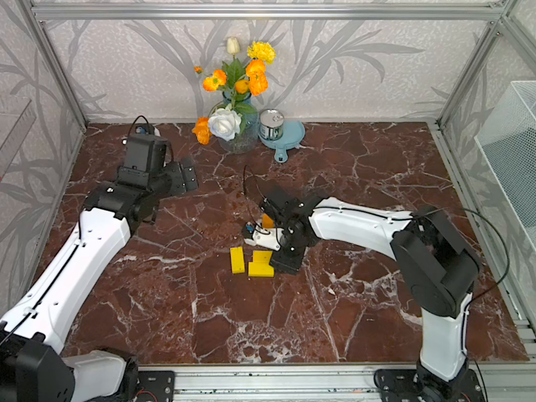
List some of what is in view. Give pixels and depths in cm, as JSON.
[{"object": "small yellow wooden block", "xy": [237, 253], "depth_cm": 93.3}, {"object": "aluminium cage frame", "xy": [47, 12], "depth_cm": 95.1}, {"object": "artificial flower bouquet", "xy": [245, 74], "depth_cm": 78.6}, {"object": "blue glass vase", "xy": [236, 102], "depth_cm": 100.9}, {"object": "silver metal can", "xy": [271, 119], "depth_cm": 116.3}]
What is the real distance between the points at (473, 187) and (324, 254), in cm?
53.6
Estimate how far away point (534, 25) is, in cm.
89.5
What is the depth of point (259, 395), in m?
0.757
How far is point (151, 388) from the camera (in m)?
0.746
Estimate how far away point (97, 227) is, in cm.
51.2
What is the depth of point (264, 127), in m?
1.140
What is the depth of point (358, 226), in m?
0.589
